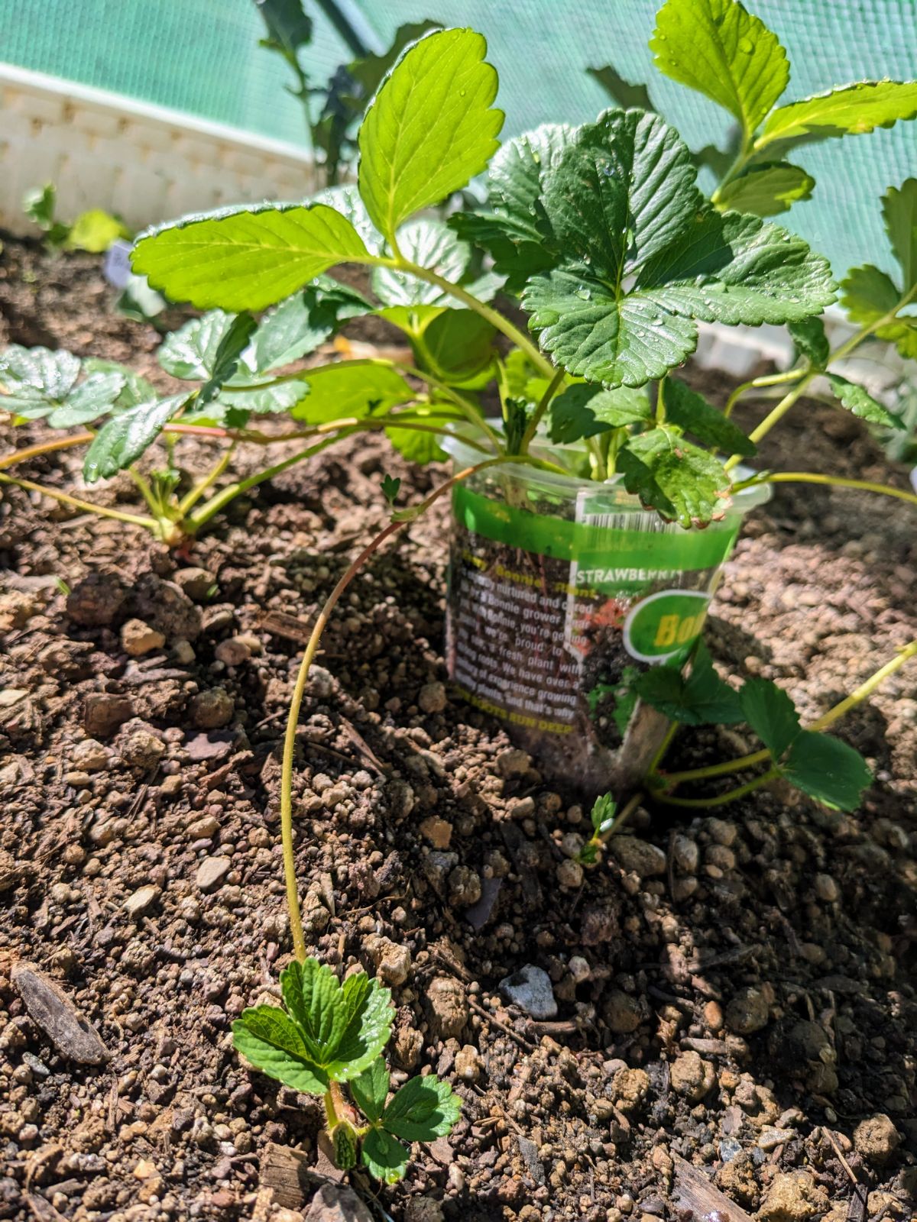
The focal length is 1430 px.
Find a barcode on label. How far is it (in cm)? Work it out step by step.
Location: (630, 522)
Edges: (578, 518), (680, 527)
Apparent size = √((680 − 578)² + (527 − 518)²) = 102 px
Real size ≈ 2.9 cm
Depth = focal length × real size / apparent size = 1430 × 2.9 / 102 = 40.7 cm
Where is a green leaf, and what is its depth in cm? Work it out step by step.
Location: (654, 258)
Edges: (547, 221), (818, 309)
Apparent size = √((818 − 547)² + (309 − 221)²) = 285 px
Real size ≈ 7.4 cm
Depth = focal length × real size / apparent size = 1430 × 7.4 / 285 = 37.1 cm
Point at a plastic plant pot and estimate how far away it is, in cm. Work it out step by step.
Location: (575, 611)
Edges: (553, 450), (597, 792)
Apparent size = √((597 − 553)² + (792 − 450)²) = 345 px
Real size ≈ 10.2 cm
Depth = focal length × real size / apparent size = 1430 × 10.2 / 345 = 42.3 cm
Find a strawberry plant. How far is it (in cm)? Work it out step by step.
Location: (350, 1058)
Edges: (281, 973), (411, 1142)
Apparent size = √((411 − 281)² + (1142 − 973)²) = 213 px
Real size ≈ 4.9 cm
Depth = focal length × real size / apparent size = 1430 × 4.9 / 213 = 32.9 cm
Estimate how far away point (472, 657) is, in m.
0.447
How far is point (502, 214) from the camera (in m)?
0.395
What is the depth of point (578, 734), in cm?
43.5
